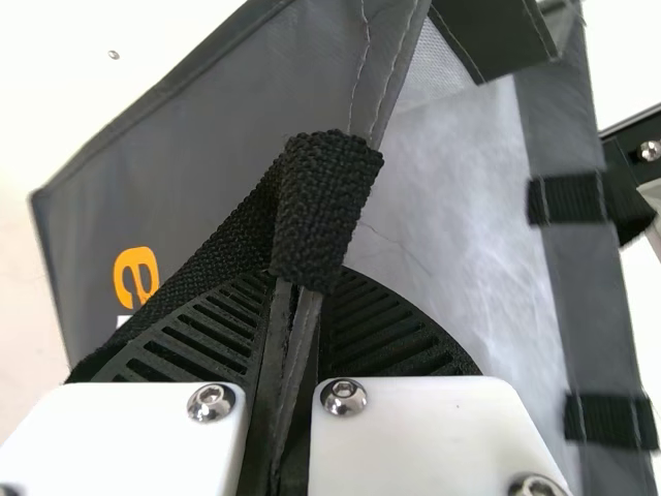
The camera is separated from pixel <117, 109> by 550 millimetres.
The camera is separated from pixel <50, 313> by 436 millimetres.
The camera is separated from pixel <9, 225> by 439 millimetres.
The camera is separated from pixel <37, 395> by 409 millimetres.
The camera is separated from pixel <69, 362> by 427 millimetres.
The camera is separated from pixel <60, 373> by 425 millimetres.
